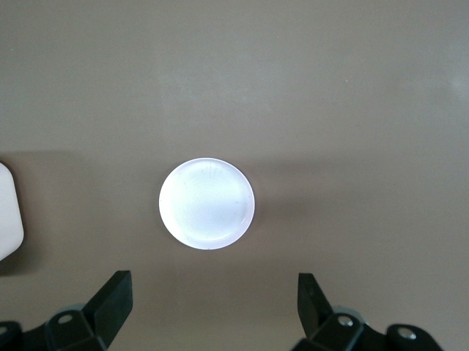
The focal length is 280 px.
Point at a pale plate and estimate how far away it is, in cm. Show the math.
Pixel: (207, 203)
Edge pixels: (159, 204), (254, 204)
Span in pixels = 254 - 159 = 95 px
Actual span ~ 18.8 cm
Distance = focal length * actual span / span in pixels = 280 * 18.8 / 95 = 55.4 cm
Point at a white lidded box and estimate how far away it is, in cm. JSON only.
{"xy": [7, 212], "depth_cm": 52.8}
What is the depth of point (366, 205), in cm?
57.1
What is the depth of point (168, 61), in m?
0.521
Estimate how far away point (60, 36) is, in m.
0.513
